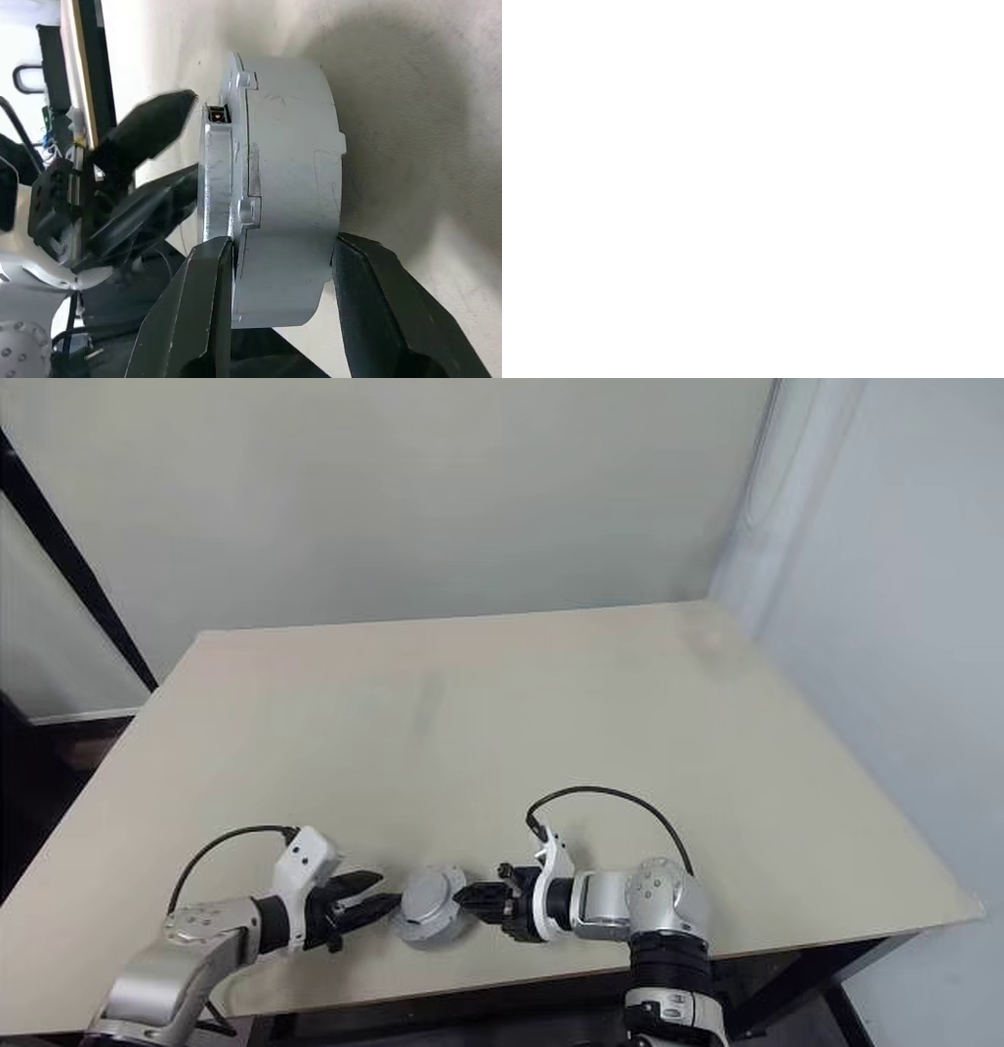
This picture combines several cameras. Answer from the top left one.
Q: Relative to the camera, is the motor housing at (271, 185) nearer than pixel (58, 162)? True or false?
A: true
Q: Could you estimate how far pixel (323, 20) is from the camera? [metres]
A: Depth: 0.132 m.
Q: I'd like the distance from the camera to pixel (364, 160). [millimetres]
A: It's roughly 125 mm from the lens.
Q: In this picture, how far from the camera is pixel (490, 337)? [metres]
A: Around 0.097 m.
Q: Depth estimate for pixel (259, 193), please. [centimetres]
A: Depth: 8.9 cm.
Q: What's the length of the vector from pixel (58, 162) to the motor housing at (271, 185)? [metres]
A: Around 0.132 m.
